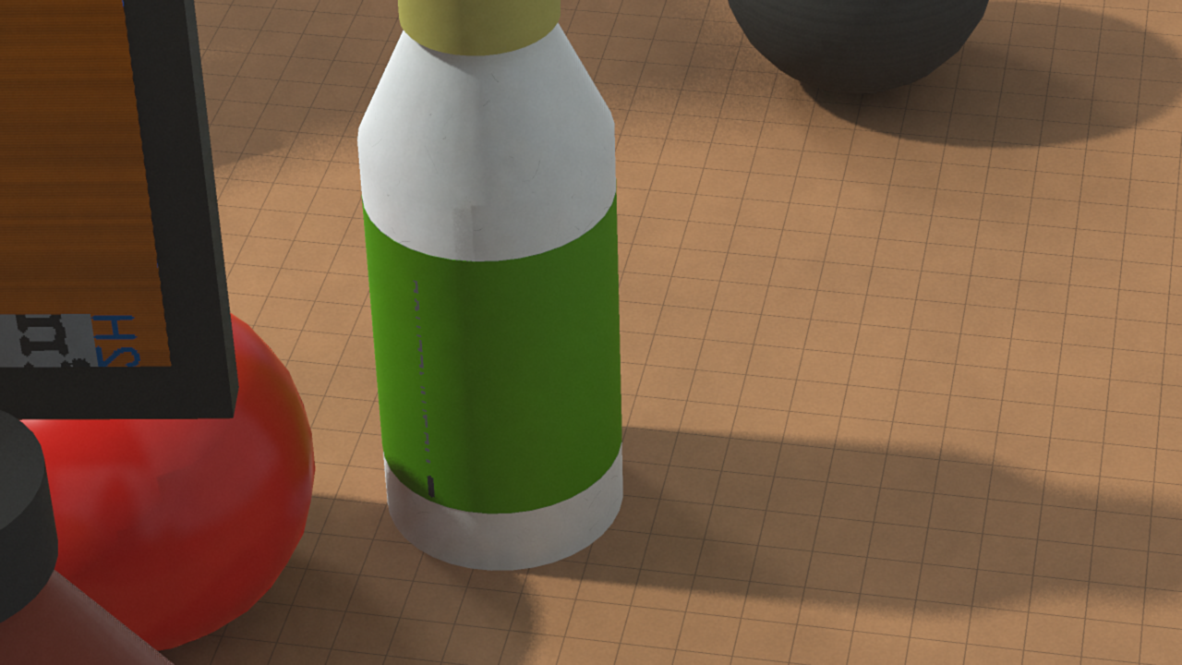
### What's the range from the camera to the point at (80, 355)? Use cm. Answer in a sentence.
Along the camera's viewing axis, the point at (80, 355) is 49.7 centimeters out.

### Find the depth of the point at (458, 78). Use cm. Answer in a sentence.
In camera coordinates, the point at (458, 78) has a depth of 57.0 centimeters.

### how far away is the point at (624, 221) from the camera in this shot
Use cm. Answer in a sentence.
The camera is separated from the point at (624, 221) by 72.5 centimeters.

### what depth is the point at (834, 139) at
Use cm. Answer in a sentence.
Along the camera's viewing axis, the point at (834, 139) is 75.0 centimeters out.

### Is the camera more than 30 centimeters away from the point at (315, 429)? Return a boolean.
True

